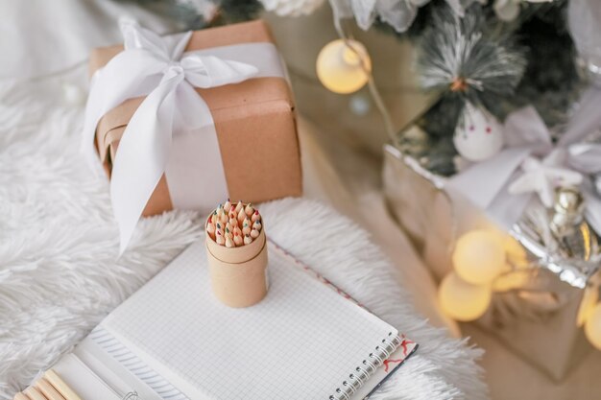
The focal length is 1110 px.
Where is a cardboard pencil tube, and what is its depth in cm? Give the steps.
Pixel: (238, 271)
Edges: (237, 247), (240, 307)
Span in pixels = sqrt((240 - 237)**2 + (307 - 247)**2) = 60 px
Actual span ~ 5.7 cm
Depth = focal length * actual span / span in pixels = 1110 * 5.7 / 60 = 105.5 cm
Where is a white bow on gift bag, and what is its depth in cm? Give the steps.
Pixel: (167, 116)
Edges: (121, 250), (190, 32)
Span in pixels = sqrt((190 - 121)**2 + (250 - 32)**2) = 229 px
Actual span ~ 23.1 cm
Depth = focal length * actual span / span in pixels = 1110 * 23.1 / 229 = 112.0 cm
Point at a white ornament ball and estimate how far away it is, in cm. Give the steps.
Pixel: (477, 134)
Edges: (470, 105), (483, 159)
Span in pixels = sqrt((483 - 470)**2 + (159 - 105)**2) = 56 px
Actual span ~ 6.2 cm
Depth = focal length * actual span / span in pixels = 1110 * 6.2 / 56 = 122.9 cm
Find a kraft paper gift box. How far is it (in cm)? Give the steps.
Pixel: (235, 126)
Edges: (91, 72), (297, 143)
Span in pixels = sqrt((297 - 91)**2 + (143 - 72)**2) = 218 px
Actual span ~ 22.1 cm
Depth = focal length * actual span / span in pixels = 1110 * 22.1 / 218 = 112.5 cm
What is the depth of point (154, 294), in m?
1.113
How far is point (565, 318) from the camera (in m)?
1.269
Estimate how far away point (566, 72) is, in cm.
130.6
